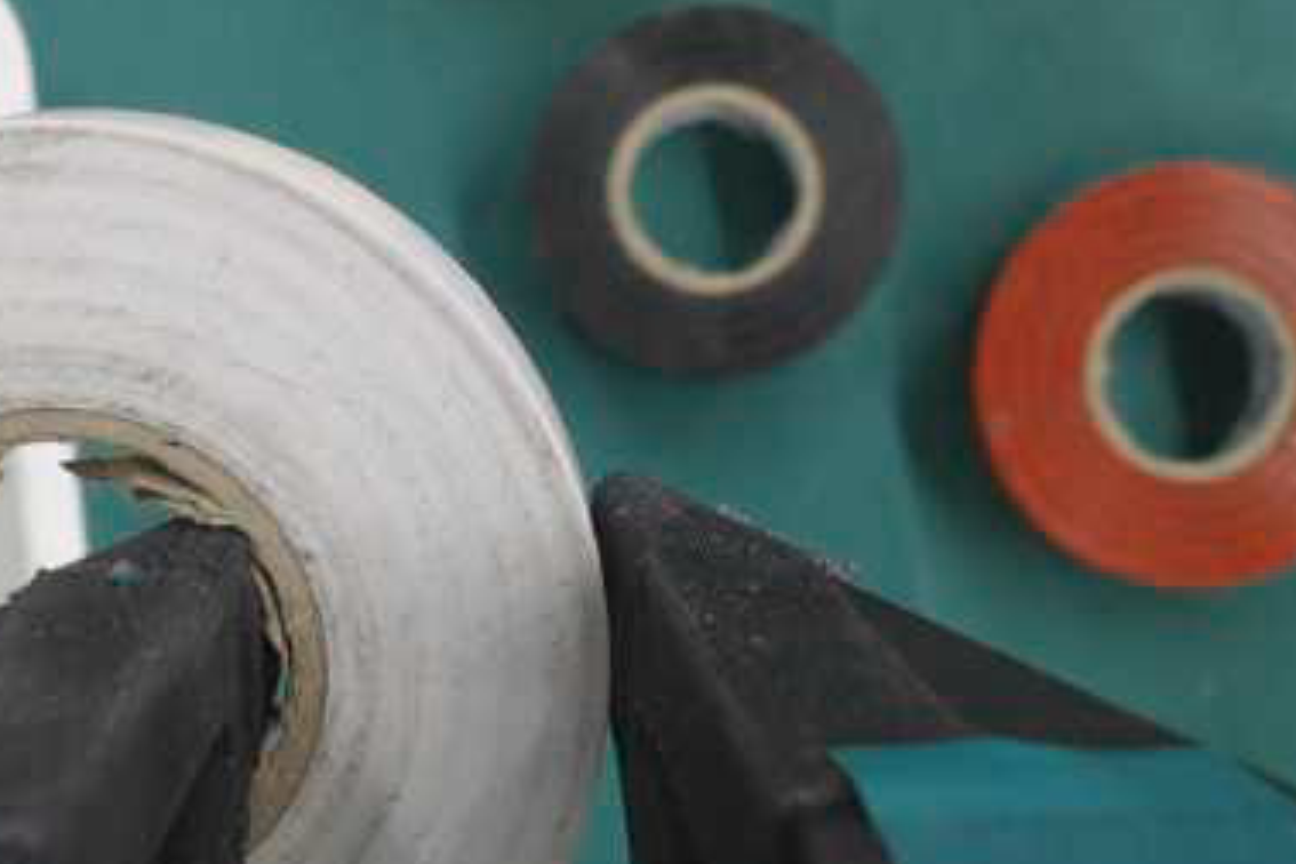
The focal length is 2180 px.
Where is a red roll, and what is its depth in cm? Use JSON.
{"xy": [1239, 238], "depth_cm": 38.7}
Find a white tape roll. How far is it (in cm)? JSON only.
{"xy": [180, 279], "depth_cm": 14.4}
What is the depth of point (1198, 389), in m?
0.40
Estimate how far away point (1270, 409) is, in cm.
38.6
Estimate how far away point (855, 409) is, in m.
0.41
